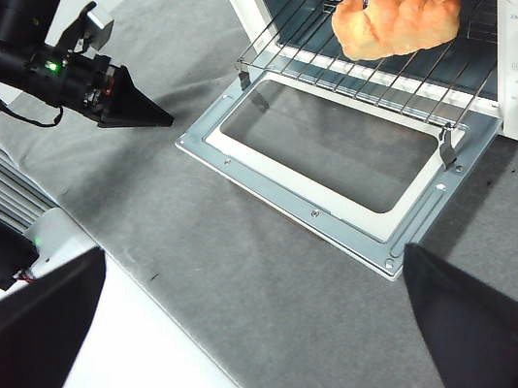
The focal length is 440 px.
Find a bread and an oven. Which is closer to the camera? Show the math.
Bread: at (411, 18), depth ≈ 36.3 cm
Oven: at (359, 147), depth ≈ 45.2 cm
Compare the depths: 36.3 < 45.2
Closer to the camera: bread
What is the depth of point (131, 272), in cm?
46.9
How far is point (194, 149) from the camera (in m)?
0.491
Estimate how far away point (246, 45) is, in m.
0.631
